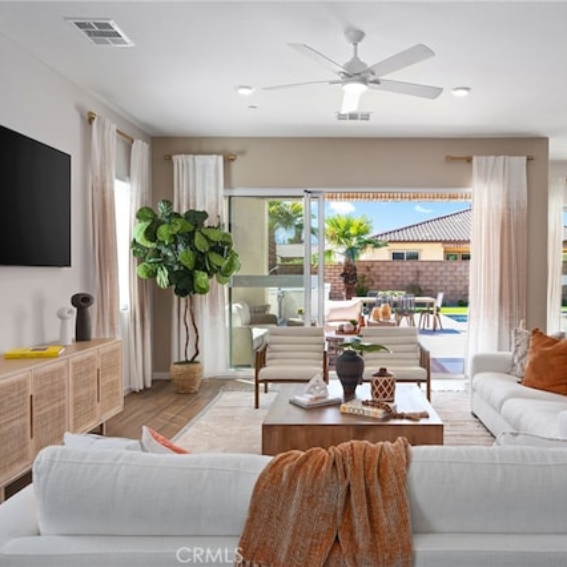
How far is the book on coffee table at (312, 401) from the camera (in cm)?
347.7
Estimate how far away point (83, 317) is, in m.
4.176
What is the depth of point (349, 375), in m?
3.584
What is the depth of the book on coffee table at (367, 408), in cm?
321.9
